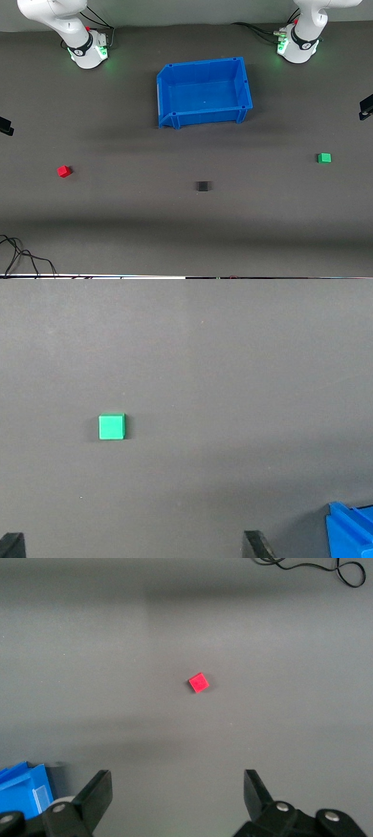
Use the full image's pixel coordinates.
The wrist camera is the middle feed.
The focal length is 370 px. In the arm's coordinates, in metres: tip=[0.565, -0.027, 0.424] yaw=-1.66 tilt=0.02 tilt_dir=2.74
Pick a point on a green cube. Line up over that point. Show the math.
Green cube: at (112, 427)
Going straight down, the gripper lands at: (154, 427)
Gap right in the picture: about -0.065 m
Gap up in the picture: about 0.004 m
Picture right, in the arm's axes = (cos(yaw), sin(yaw)) = (cos(-1.66), sin(-1.66)) = (-0.089, -0.996)
Picture up, in the arm's axes = (-sin(yaw), cos(yaw)) = (0.996, -0.089)
Move = gap right * picture right + gap up * picture up = -0.065 * (-0.089, -0.996) + 0.004 * (0.996, -0.089) = (0.010, 0.064) m
Target = tip + move = (0.565, -0.027) + (0.010, 0.064) = (0.575, 0.037) m
Distance to move = sqrt(0.010^2 + 0.064^2) = 0.065 m
Lined up before moving (within 0.02 m)? 0.065 >= 0.02, so no
